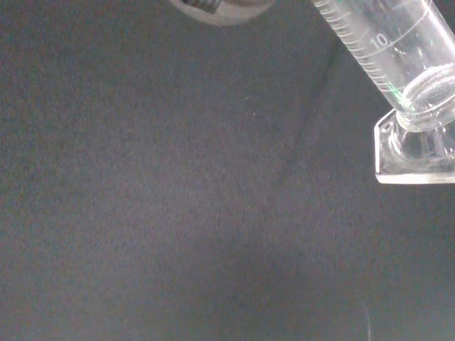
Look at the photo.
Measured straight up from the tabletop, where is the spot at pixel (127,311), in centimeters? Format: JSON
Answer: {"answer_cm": 0.0}
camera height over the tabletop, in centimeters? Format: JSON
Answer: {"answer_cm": 29.4}
